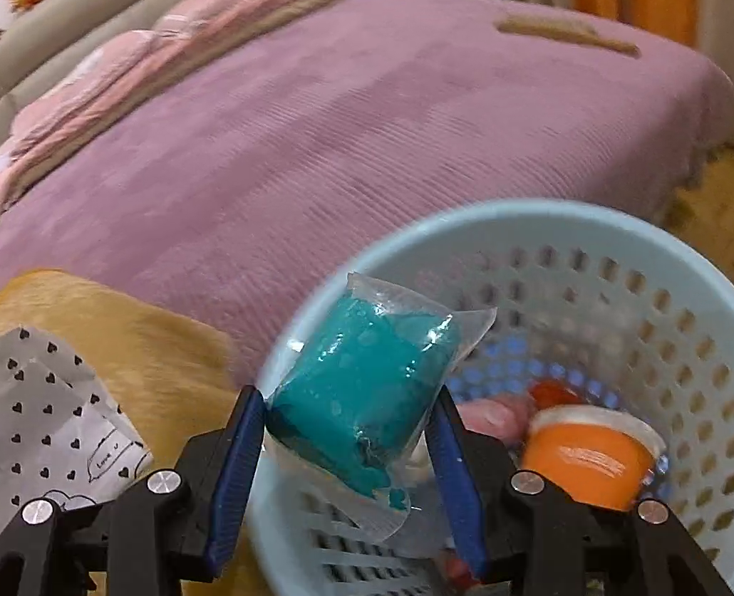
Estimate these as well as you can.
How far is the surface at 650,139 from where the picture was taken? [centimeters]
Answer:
60.3 centimeters
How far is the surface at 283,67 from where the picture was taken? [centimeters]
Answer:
106.0 centimeters
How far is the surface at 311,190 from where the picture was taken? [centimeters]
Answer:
62.9 centimeters
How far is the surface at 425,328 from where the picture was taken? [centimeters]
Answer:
11.8 centimeters
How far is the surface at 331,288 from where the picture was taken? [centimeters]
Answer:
25.2 centimeters
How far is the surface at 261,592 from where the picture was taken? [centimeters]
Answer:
17.0 centimeters
